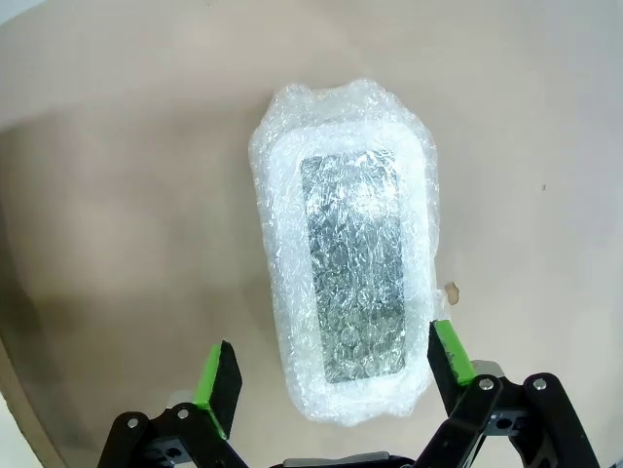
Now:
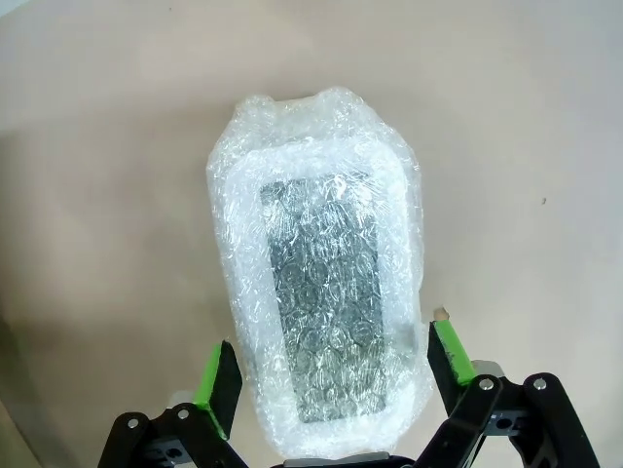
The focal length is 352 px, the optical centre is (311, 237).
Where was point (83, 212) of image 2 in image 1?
[119, 188]
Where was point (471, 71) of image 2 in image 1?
[477, 69]
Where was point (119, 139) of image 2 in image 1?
[158, 121]
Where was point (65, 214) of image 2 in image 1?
[101, 190]
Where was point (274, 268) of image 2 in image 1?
[311, 232]
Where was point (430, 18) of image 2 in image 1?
[441, 21]
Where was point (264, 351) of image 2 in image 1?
[298, 309]
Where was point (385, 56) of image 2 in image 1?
[402, 54]
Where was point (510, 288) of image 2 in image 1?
[513, 266]
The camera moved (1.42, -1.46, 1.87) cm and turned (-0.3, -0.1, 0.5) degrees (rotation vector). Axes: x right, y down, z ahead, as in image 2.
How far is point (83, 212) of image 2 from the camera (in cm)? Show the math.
In image 1: (119, 188)
Lens distortion: too large to triangulate
Estimated depth: about 17.1 cm
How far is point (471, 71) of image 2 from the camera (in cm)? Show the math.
In image 1: (477, 69)
Lens distortion: too large to triangulate
Estimated depth: about 16.8 cm
